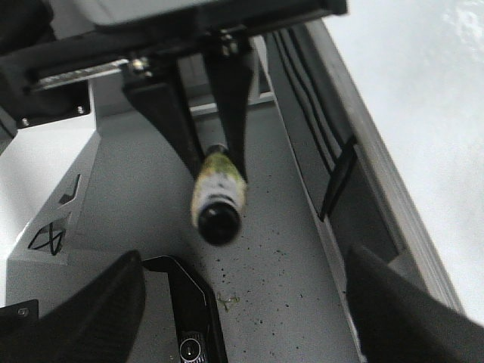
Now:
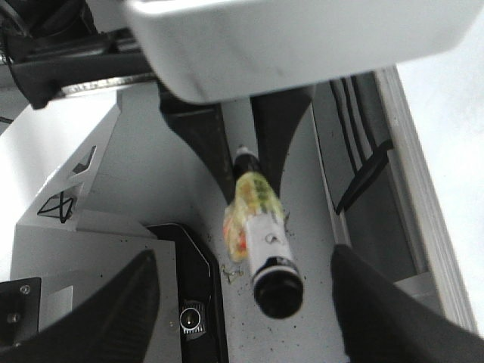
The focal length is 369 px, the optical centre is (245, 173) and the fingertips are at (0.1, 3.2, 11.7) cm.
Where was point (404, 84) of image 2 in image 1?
[352, 73]
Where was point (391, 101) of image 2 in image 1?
[344, 91]
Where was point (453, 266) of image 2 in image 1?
[425, 237]
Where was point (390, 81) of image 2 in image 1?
[340, 74]
